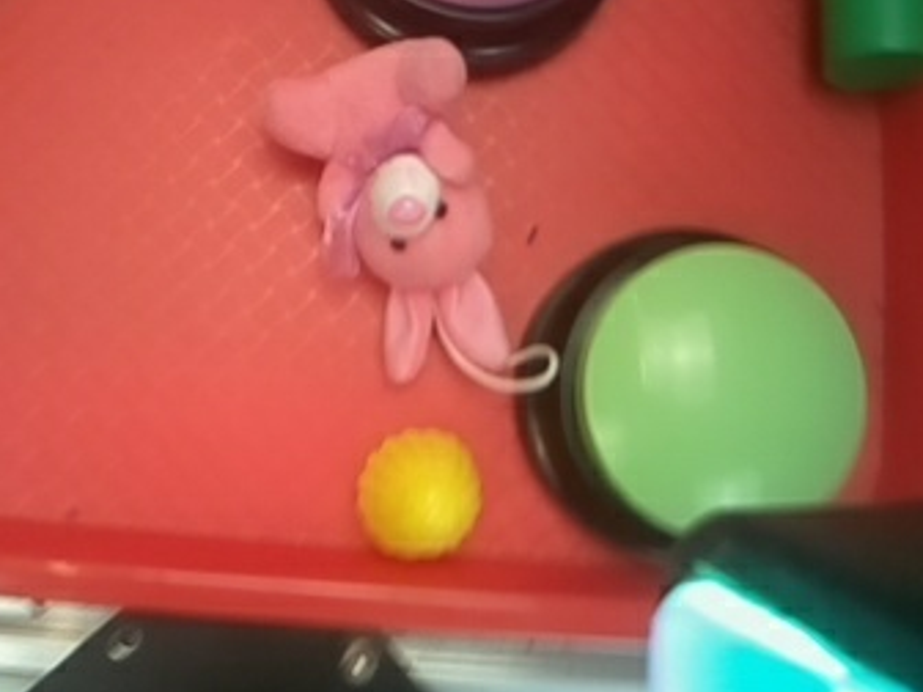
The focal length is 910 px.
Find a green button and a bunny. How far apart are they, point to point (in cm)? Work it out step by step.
Green button: at (715, 380), depth ~ 23.3 cm
Bunny: at (399, 199), depth ~ 25.2 cm
Gap across the image ~ 9.5 cm
Depth gap = 25.2 - 23.3 = 1.9 cm
Distance = sqrt(gap across the image**2 + depth gap**2) = sqrt(9.5**2 + 1.9**2) = 9.7 cm
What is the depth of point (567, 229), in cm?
27.8
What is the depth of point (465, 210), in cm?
25.9
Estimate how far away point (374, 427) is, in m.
0.272
